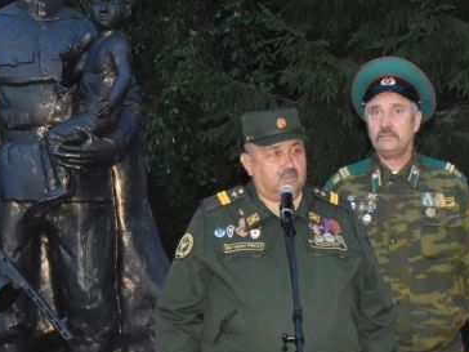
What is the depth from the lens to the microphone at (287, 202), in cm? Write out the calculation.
Edges: (287, 184), (287, 226)
True size across the view ≈ 11.9 cm
Size in the image = 226 - 184 = 42 px
Focal length ≈ 1520 px
Distance = focal length · true size / size in the image = 1520 · 11.9 / 42 = 430.7 cm
